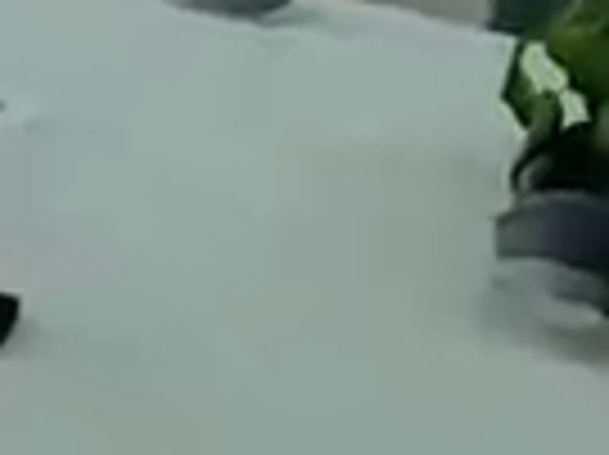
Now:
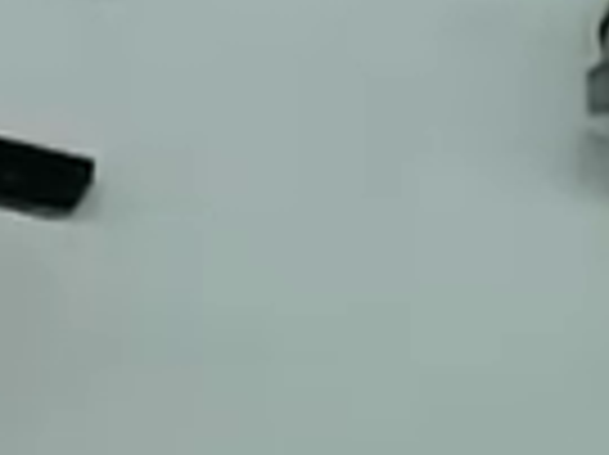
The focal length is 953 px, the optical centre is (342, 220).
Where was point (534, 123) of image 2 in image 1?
[446, 267]
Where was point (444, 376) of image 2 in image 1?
out of view
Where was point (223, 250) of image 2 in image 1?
[140, 388]
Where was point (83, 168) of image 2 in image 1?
[9, 306]
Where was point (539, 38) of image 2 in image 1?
[454, 182]
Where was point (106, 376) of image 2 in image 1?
out of view
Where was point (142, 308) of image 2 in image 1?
[62, 442]
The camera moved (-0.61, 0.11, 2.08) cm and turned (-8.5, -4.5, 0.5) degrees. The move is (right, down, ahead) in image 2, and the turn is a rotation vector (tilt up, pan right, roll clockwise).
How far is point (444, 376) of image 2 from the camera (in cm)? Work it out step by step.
Match in image 1: out of view, so can't triangulate
Estimated depth ≈ 38.3 cm
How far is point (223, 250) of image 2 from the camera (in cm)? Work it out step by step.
Match in image 1: (140, 388)
Lens distortion: small
Corrected for the turn = (140, 388) rotated by (8.5, 4.5, -0.5) degrees = (220, 245)
Shift in y = 245 - 250 = -5 px, too small to triangulate
Estimated depth ≈ 42.4 cm
